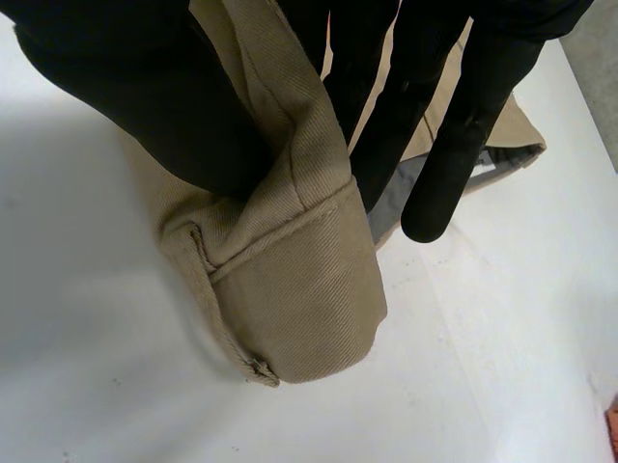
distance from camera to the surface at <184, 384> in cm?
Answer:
13 centimeters
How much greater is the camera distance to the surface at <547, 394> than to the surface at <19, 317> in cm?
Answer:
16 centimeters
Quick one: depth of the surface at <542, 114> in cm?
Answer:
43 centimeters
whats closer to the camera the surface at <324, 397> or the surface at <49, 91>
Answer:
The surface at <49, 91>
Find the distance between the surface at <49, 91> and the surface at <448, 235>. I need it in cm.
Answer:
22 centimeters
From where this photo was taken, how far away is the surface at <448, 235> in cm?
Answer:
25 centimeters
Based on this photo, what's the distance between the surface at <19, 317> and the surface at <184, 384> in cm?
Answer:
5 centimeters
